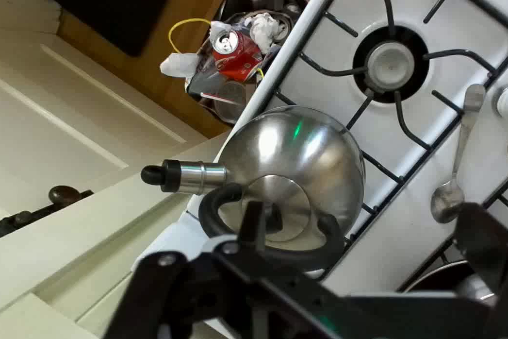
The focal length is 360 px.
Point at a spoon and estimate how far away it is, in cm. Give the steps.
Pixel: (447, 198)
Endpoints: (440, 222), (484, 87)
Span in the image = √((484 - 440)² + (222 - 87)²) = 142 px
Real span ≈ 18.9 cm
Depth = focal length · real span / span in the image = 360 · 18.9 / 142 = 47.9 cm
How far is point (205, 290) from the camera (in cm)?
11.2
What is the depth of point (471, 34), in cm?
45.2
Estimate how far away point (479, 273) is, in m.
0.14
